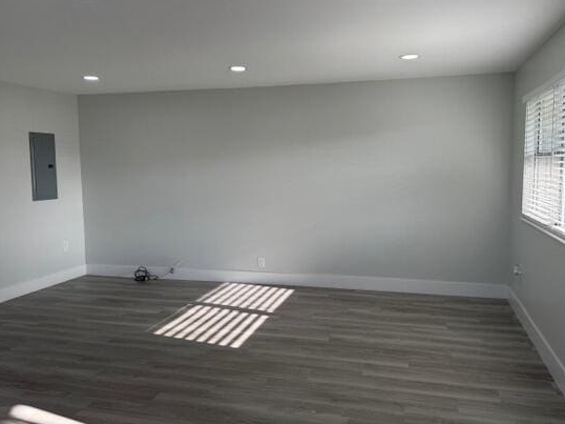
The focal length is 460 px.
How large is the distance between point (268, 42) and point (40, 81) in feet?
9.43

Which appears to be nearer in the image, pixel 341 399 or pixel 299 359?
pixel 341 399

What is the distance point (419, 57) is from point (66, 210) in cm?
449

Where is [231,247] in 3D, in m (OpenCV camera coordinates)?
(-0.61, 0.43, 5.58)

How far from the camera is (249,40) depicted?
10.7 ft

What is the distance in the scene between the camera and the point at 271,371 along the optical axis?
10.5 feet

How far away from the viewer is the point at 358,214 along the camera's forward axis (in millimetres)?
5090

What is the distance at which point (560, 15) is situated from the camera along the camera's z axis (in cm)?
267

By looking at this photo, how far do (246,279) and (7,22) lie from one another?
11.7 ft

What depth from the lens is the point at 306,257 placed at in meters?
5.33

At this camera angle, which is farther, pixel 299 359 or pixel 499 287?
pixel 499 287

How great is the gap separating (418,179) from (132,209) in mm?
3518

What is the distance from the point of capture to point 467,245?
15.8ft

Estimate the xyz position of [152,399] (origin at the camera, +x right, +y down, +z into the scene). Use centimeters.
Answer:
(-79, 114, 285)

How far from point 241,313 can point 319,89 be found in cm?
253

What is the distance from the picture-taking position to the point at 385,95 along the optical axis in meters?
4.87

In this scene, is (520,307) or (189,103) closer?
(520,307)

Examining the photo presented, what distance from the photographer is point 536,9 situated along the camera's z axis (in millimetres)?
2573

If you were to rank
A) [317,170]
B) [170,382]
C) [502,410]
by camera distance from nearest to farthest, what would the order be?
[502,410]
[170,382]
[317,170]

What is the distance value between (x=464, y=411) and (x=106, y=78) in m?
4.32

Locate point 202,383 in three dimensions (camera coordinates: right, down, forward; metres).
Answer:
(-0.52, 1.12, 3.05)

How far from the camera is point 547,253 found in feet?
10.6

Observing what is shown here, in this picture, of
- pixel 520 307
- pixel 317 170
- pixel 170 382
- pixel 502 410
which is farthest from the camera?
pixel 317 170
